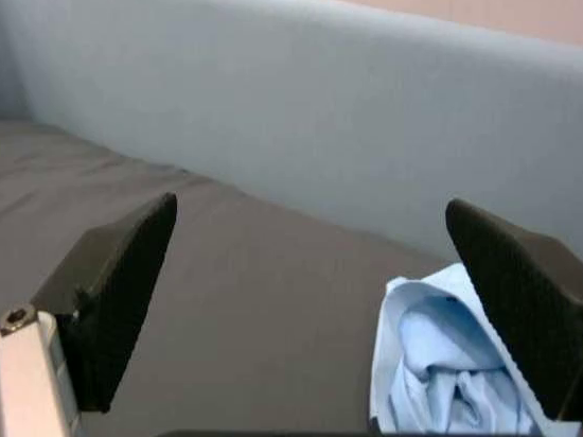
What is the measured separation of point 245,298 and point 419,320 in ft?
0.813

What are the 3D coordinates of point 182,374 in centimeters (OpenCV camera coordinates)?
(-13.0, 14.0, 41.1)

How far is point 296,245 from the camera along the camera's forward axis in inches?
26.34

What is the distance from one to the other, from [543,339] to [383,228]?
728mm

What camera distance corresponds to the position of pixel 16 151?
0.742 meters

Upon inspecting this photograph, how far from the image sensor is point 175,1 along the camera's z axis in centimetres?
78.5

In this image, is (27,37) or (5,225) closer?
(5,225)

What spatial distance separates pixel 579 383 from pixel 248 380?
384 mm

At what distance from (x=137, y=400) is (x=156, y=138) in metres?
0.622

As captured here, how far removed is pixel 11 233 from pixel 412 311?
60.3cm

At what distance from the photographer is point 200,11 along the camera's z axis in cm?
77.6

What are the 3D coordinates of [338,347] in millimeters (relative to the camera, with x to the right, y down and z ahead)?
(66, 135, 486)

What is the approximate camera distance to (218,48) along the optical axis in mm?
787

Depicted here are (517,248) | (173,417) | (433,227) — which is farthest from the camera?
(433,227)

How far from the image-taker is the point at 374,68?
0.723 m

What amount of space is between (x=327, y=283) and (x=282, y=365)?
0.171 m

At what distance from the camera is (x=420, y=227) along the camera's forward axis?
2.556ft

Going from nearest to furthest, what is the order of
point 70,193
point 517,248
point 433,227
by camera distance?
point 517,248 → point 70,193 → point 433,227

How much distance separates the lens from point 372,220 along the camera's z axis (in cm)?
80.0

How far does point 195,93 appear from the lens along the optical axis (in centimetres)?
82.8

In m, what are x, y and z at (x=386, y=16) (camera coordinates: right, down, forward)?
(0.200, -0.319, 0.721)

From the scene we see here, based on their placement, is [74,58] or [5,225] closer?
[5,225]

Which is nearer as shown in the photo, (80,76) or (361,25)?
(361,25)
